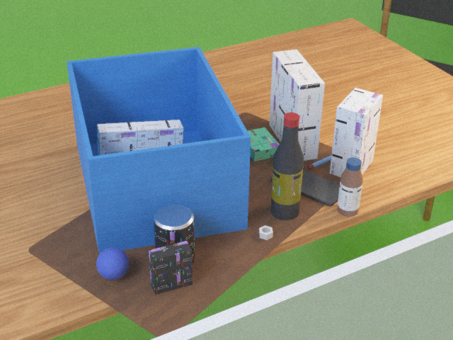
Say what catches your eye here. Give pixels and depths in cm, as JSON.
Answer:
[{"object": "ball", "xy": [112, 263], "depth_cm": 132.0}, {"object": "bottle", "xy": [350, 188], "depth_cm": 148.1}]

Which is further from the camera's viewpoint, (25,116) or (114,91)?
(25,116)

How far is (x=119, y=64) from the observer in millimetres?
1634

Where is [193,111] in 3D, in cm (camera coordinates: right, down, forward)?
(-7.9, -14.0, 175.5)

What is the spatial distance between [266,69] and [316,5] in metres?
2.627

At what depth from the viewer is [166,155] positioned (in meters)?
1.330

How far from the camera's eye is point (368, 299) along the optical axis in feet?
3.301

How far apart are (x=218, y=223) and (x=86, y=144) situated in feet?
1.013

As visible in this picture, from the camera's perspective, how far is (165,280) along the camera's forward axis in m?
1.315

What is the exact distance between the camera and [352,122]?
1549 mm

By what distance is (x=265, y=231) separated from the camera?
147.2 cm

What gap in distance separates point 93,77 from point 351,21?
103.9 centimetres

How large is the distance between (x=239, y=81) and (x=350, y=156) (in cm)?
52.2

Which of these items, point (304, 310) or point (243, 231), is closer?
point (304, 310)

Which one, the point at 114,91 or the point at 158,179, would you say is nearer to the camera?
the point at 158,179

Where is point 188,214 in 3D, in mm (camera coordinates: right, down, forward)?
(-70, 81, 1344)

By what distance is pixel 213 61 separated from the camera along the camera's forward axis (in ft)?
6.903

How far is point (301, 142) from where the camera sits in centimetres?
165.6
